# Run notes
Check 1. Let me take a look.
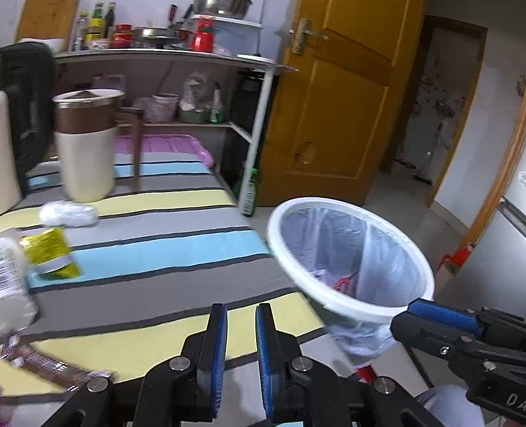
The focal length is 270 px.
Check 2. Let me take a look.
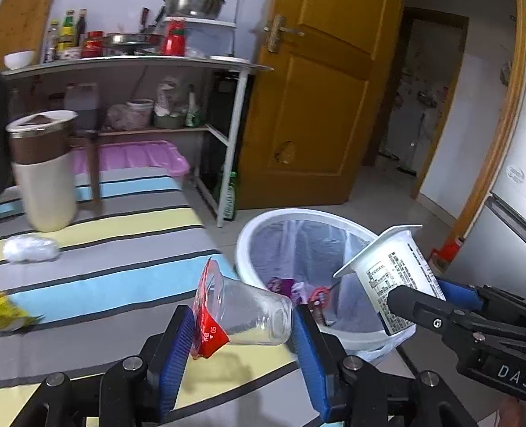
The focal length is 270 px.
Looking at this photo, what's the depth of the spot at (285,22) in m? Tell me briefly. The depth is 0.96 m.
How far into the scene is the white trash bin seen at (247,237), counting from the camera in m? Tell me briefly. Around 0.33 m.
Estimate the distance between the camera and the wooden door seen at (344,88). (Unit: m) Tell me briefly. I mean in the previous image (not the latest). It's 1.23 m away.
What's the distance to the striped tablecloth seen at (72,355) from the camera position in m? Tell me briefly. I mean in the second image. It's 0.15 m away.
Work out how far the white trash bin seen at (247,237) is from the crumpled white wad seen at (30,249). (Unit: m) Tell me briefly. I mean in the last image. I'd say 0.26 m.
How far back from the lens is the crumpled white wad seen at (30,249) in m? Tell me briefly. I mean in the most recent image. Roughly 0.20 m from the viewpoint.
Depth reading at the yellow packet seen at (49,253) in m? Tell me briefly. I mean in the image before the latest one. Maybe 0.17 m.
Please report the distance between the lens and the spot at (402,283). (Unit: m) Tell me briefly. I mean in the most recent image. Estimated at 0.15 m.
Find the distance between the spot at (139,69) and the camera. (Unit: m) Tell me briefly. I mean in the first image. Looks like 1.07 m.
